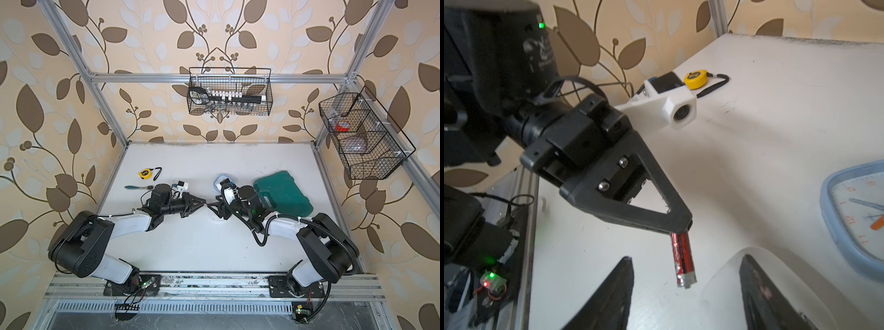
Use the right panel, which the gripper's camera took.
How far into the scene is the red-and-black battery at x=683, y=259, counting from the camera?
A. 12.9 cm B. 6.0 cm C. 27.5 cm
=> A. 12.9 cm
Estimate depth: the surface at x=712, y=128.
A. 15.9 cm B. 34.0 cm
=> B. 34.0 cm
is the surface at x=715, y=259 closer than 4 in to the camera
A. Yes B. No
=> B. No
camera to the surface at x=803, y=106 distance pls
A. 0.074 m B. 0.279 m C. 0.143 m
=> B. 0.279 m
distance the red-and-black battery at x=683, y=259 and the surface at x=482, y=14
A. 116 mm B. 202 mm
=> B. 202 mm
